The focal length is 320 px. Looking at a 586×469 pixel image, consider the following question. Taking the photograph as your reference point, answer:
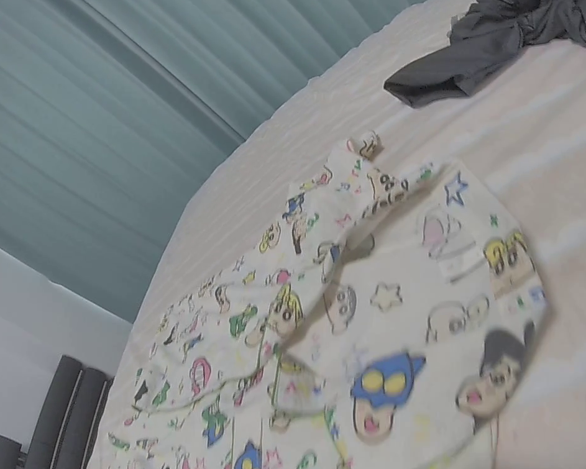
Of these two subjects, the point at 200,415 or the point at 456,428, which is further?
the point at 200,415

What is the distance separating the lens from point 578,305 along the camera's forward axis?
119 mm

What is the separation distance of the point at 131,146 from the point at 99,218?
535 millimetres

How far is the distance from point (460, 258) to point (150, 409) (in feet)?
1.517

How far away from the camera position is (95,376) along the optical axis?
1916 mm

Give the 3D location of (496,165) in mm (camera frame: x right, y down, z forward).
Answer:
(157, -63, 229)

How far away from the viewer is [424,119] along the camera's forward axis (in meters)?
0.359

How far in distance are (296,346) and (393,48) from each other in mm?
751

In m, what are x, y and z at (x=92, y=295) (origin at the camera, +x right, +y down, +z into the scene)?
(-1.471, 0.362, 2.195)

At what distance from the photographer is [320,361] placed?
0.234 metres

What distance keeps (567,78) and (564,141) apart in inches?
4.10

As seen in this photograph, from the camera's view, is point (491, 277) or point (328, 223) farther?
point (328, 223)

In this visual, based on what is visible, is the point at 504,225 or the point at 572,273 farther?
the point at 504,225

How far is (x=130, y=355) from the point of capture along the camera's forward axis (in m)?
0.749

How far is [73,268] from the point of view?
2.065 meters

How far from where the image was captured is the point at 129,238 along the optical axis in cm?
199.0

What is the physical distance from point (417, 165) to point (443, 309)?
0.170m

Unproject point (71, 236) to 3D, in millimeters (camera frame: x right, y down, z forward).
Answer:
(-1429, -55, 1950)

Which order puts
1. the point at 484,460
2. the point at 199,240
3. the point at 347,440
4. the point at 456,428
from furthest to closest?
the point at 199,240, the point at 347,440, the point at 456,428, the point at 484,460

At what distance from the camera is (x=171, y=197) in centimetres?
183.3

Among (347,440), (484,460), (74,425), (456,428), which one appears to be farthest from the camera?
(74,425)

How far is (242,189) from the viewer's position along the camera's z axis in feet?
2.665

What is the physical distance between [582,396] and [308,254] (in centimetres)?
26.3
